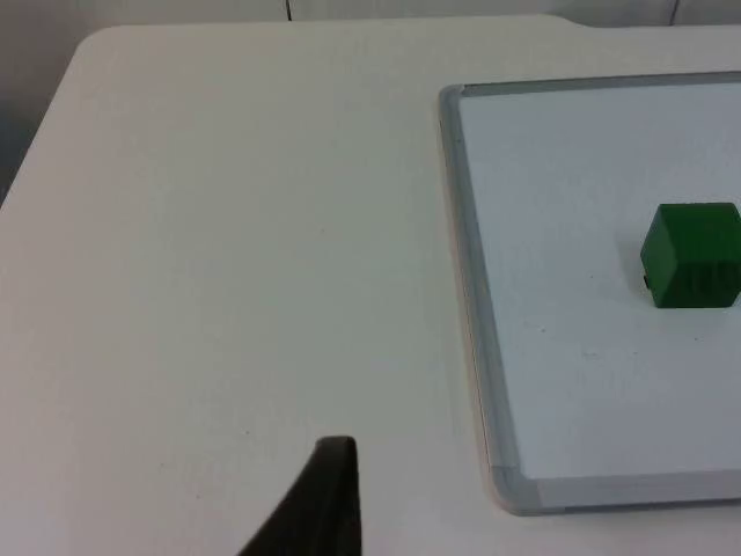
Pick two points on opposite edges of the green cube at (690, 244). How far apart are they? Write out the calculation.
Actual span ≈ 6.7 cm
Endpoints: (690, 203), (690, 307)
Apparent span = 307 - 203 = 104 px
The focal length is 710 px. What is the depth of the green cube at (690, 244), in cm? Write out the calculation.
Depth = focal length × actual span / apparent span = 710 × 6.7 / 104 = 45.7 cm
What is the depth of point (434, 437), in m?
0.42
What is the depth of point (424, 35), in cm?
70.1
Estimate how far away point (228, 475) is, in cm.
40.6
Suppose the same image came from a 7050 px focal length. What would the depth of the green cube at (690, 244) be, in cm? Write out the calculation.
Depth = focal length × actual span / apparent span = 7050 × 6.7 / 104 = 454.2 cm
